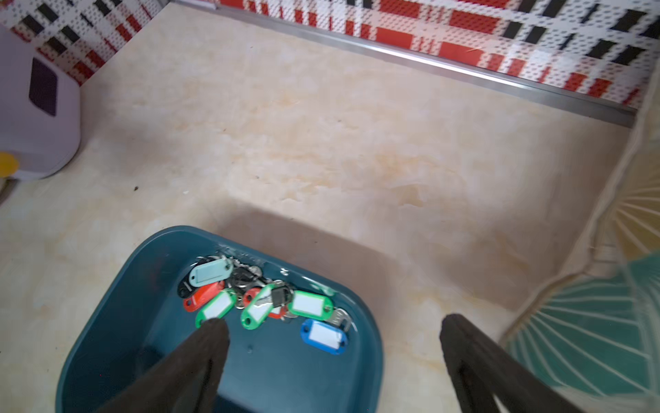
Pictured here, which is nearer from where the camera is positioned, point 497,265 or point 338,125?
point 497,265

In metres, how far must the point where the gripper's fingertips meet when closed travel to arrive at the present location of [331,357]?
0.165

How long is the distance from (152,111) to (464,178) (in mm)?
485

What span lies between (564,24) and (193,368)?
0.499 m

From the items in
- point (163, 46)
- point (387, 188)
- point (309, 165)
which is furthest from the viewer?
point (163, 46)

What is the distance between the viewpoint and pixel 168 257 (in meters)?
0.249

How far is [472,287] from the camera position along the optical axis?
24.3 centimetres

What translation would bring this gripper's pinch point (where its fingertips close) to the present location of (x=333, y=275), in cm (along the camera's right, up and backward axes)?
(0.1, -2.5, -16.5)

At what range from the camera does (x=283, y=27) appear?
0.450 m

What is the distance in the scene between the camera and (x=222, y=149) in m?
0.340

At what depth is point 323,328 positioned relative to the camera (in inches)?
9.19

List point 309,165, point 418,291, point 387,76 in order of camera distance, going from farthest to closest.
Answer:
1. point 387,76
2. point 309,165
3. point 418,291

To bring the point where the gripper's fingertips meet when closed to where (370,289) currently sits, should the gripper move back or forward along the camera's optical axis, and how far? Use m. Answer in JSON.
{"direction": "forward", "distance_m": 0.156}

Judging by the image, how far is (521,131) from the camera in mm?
308

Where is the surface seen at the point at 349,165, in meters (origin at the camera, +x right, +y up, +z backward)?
(0.024, 0.047, -0.310)

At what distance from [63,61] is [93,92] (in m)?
0.112

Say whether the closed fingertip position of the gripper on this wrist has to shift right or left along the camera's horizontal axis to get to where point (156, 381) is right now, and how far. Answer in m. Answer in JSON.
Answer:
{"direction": "left", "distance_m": 0.050}

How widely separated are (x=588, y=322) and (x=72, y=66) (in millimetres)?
800

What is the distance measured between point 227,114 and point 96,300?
0.916 ft

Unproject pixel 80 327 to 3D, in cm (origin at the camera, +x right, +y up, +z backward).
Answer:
(-28.7, -13.2, -26.3)

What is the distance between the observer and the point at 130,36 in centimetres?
51.5

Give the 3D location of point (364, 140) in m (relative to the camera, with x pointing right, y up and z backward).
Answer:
(0.046, 0.082, -0.324)

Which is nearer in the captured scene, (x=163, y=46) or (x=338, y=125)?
(x=338, y=125)

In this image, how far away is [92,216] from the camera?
1.033 ft

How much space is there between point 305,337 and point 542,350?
0.189 m

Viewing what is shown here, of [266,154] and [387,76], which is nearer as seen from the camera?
[266,154]

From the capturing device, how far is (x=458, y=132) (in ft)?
1.038
